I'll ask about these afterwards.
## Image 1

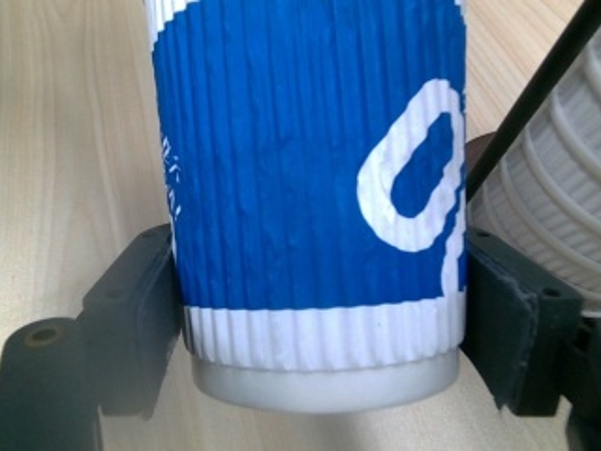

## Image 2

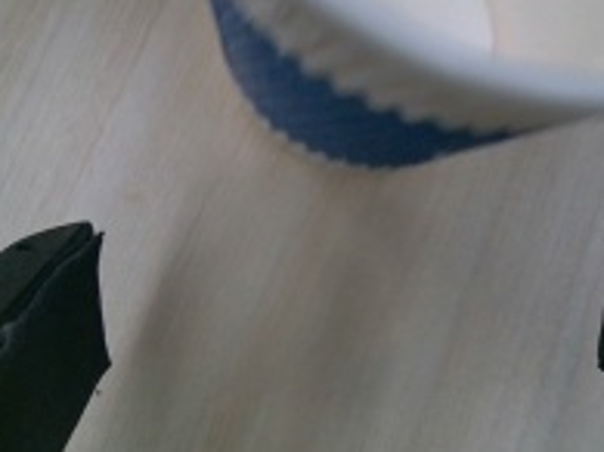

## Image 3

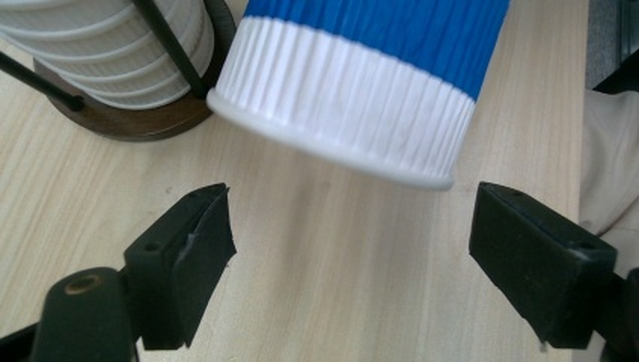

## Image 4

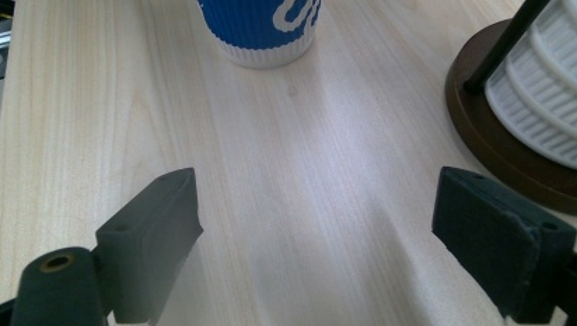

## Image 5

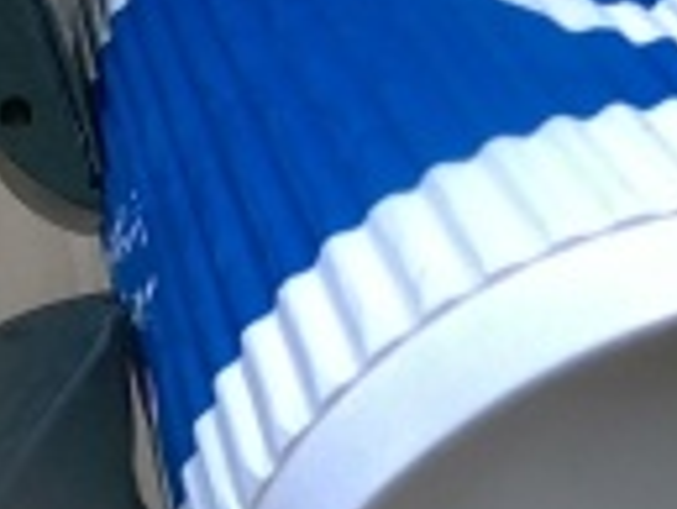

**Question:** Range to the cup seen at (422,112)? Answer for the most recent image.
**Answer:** 71 millimetres

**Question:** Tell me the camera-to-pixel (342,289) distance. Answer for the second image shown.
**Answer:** 140 millimetres

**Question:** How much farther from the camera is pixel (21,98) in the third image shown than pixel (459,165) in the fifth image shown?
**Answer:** 112 millimetres

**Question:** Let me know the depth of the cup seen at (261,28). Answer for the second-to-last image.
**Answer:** 140 millimetres

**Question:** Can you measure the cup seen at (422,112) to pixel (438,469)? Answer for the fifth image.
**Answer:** 22 millimetres

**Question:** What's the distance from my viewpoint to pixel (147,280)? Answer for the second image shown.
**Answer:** 135 millimetres

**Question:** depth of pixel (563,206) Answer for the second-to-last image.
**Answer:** 121 millimetres

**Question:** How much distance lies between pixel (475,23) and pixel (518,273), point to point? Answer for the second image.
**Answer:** 56 millimetres

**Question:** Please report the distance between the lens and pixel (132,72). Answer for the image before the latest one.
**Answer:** 166 millimetres

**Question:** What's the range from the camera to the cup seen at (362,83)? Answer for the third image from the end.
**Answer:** 66 millimetres

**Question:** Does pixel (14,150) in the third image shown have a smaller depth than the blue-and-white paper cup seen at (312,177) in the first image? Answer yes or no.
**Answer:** No

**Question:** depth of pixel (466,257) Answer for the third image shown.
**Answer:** 180 millimetres

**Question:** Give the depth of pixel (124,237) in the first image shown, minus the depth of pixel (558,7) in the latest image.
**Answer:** 96 millimetres

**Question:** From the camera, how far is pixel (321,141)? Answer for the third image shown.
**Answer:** 68 millimetres

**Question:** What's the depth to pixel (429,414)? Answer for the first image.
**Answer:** 149 millimetres

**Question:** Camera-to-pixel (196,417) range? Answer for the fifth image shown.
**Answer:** 70 millimetres

